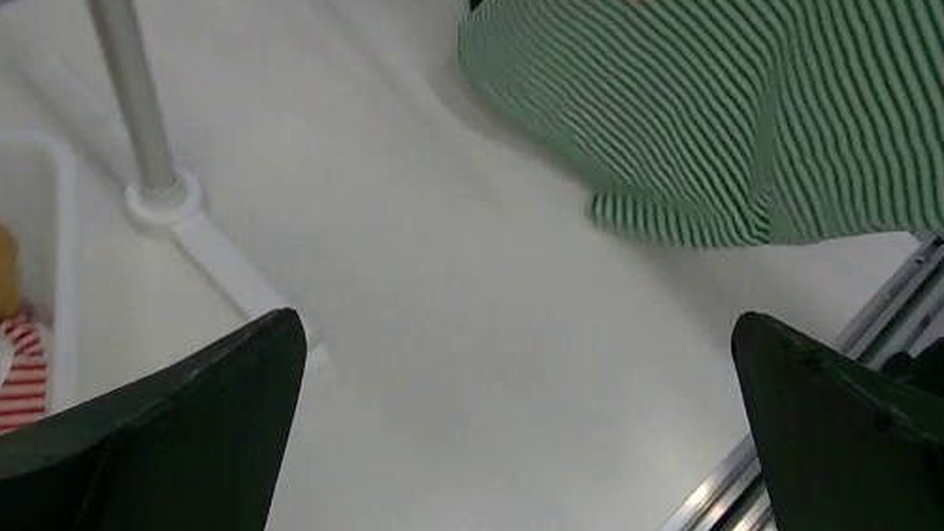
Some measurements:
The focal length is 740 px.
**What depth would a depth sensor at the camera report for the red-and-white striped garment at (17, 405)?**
Roughly 42.5 centimetres from the viewpoint.

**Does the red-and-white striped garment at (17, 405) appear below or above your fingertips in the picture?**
The red-and-white striped garment at (17, 405) appears below the fingertips in the picture.

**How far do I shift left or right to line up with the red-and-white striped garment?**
30.1 centimetres to the left, approximately.

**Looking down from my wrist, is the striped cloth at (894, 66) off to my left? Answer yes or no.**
No.

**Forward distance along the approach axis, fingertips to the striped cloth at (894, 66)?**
Roughly 26.1 centimetres ahead of the tips.

